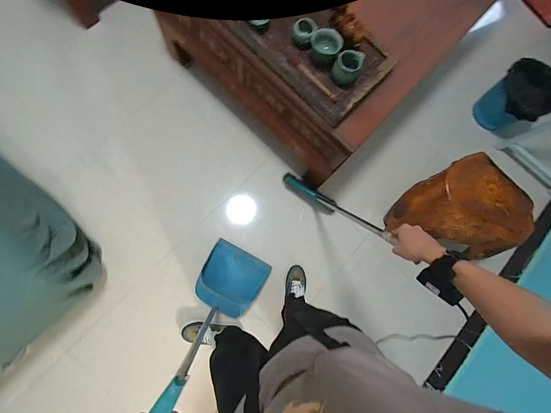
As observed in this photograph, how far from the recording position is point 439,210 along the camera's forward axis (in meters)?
1.03

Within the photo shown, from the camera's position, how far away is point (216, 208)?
124.5cm

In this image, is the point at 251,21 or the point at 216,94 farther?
the point at 216,94

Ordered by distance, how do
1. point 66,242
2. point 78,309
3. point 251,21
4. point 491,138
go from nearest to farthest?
point 251,21 → point 66,242 → point 78,309 → point 491,138

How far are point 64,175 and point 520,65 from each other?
2.02 m

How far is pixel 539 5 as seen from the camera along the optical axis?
5.120ft

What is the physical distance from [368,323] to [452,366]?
40.2cm

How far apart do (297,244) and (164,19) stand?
3.550 ft

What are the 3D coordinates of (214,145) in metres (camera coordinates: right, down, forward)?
(-0.279, -0.278, 1.225)

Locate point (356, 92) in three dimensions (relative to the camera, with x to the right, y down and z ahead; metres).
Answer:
(0.231, -0.328, 0.768)

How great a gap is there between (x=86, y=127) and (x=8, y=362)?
957mm

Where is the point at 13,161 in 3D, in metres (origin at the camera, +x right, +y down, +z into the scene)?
(-1.084, -0.186, 1.105)

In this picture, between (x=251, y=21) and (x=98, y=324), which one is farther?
(x=98, y=324)

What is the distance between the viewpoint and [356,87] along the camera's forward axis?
77.3cm

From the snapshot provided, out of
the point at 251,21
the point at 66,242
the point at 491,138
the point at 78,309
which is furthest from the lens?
the point at 491,138

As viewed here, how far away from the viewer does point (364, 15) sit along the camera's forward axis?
111.0 cm

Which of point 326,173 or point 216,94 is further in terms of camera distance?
point 216,94

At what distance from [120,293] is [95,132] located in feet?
2.32

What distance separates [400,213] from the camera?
3.941 feet

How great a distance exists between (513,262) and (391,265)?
2.182ft

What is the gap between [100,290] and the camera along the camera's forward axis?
1089 millimetres

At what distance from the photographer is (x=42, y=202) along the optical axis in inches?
42.30

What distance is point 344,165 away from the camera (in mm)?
1474
